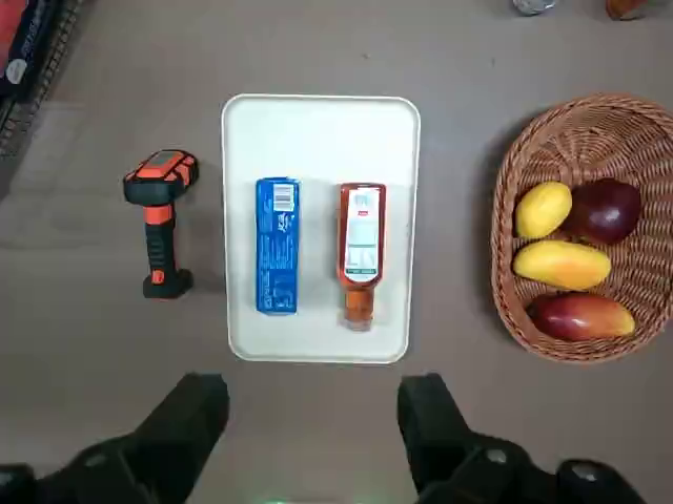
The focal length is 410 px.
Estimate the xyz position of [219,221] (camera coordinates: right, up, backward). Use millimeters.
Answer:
(-170, 50, -575)

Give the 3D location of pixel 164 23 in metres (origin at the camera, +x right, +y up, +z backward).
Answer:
(-0.229, 0.304, -0.526)

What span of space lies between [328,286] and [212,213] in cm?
19.4

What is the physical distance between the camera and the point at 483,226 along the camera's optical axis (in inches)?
22.54

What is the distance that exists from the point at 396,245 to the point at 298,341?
20.5 cm

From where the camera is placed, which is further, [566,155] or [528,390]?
[528,390]

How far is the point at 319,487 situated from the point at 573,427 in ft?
1.361

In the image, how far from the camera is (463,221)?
1.875 ft

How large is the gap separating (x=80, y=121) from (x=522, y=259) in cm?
62.7

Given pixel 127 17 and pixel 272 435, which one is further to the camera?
pixel 272 435

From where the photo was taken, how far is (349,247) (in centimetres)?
51.9

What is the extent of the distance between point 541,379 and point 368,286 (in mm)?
319

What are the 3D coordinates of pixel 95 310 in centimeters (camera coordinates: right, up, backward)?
(-36.6, -8.1, -60.4)

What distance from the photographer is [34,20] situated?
0.492 m

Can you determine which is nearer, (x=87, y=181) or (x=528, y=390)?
(x=87, y=181)

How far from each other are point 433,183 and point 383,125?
10.5 cm

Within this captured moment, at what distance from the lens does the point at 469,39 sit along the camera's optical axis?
52.5 centimetres

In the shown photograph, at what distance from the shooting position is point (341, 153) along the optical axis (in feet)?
1.821

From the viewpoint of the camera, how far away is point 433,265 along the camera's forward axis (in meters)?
0.584

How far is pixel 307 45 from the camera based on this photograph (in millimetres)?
529

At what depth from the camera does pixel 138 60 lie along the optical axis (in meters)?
0.535
